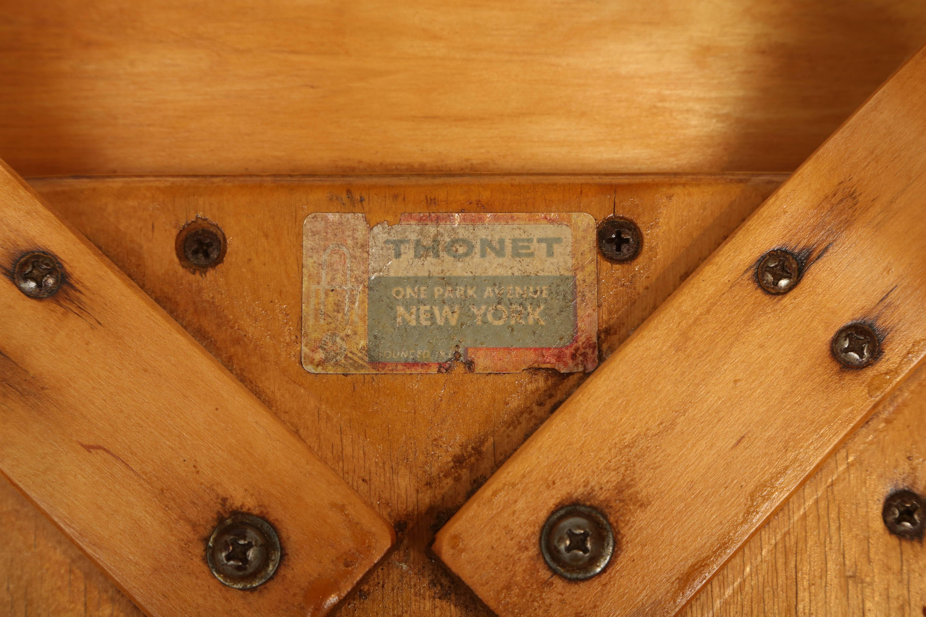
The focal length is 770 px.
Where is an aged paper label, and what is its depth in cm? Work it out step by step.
Position in the image: (449, 293)
Edges: (305, 296), (594, 290)
Size in pixels = sqrt((594 - 305)**2 + (296 - 290)**2) = 289 px
Physical size ~ 5.3 cm
Distance = focal length * physical size / size in pixels = 770 * 5.3 / 289 = 14.1 cm
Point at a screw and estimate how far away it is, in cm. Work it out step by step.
Position in the image: (243, 551)
Edges: (225, 584), (261, 518)
Size in pixels = sqrt((261 - 225)**2 + (584 - 518)**2) = 75 px
Physical size ~ 1.2 cm
Distance = focal length * physical size / size in pixels = 770 * 1.2 / 75 = 12.3 cm
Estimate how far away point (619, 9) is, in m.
0.151
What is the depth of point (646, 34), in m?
0.151
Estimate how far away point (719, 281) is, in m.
0.128
